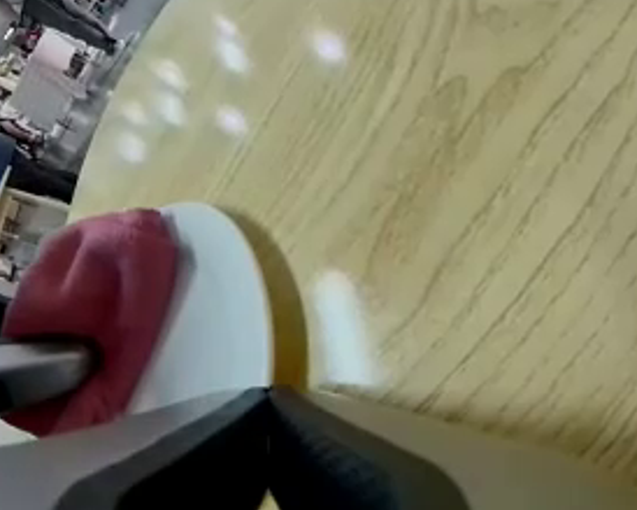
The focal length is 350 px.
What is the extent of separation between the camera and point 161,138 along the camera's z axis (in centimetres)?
22.9

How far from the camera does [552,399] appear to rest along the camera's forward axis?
76mm

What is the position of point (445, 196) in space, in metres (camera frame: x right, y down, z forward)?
(0.039, -0.017, 0.104)

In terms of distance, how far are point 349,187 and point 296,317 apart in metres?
0.051

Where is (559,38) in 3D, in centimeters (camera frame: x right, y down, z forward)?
(7.8, -6.5, 8.9)

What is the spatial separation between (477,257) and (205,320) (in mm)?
109

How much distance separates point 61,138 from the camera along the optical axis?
2.832 metres

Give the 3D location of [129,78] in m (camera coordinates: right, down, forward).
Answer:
(-0.212, -0.200, 0.329)

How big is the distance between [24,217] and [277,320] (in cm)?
356.3

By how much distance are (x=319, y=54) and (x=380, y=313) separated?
0.122m

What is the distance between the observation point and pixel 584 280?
0.078m

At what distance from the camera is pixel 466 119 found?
104 millimetres

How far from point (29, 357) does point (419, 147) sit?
19.9 cm

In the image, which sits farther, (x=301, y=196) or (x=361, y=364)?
(x=301, y=196)

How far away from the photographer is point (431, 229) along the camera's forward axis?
0.342 ft

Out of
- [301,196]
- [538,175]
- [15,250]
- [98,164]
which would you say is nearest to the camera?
[538,175]

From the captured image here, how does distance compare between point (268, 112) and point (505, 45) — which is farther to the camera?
point (268, 112)

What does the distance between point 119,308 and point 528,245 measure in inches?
6.91

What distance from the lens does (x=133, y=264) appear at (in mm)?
159

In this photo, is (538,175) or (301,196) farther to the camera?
(301,196)

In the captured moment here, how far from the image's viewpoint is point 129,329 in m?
0.160

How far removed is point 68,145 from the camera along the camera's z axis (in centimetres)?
284.5

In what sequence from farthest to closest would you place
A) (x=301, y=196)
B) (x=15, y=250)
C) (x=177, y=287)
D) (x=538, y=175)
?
(x=15, y=250) → (x=177, y=287) → (x=301, y=196) → (x=538, y=175)
